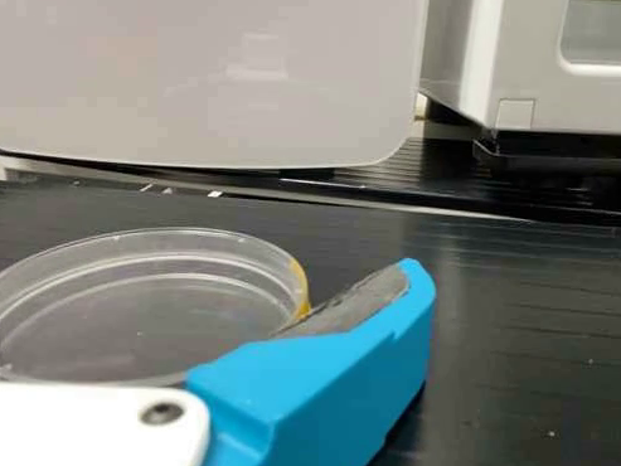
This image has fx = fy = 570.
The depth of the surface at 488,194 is 335 mm.
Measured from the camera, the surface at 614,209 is 310 mm away.
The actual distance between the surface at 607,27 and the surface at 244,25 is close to 394 mm.
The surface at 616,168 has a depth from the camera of 291 mm.
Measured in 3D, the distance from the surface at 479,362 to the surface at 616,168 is 179 mm.
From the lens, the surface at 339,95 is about 322 mm away.
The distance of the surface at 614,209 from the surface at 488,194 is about 68 mm.
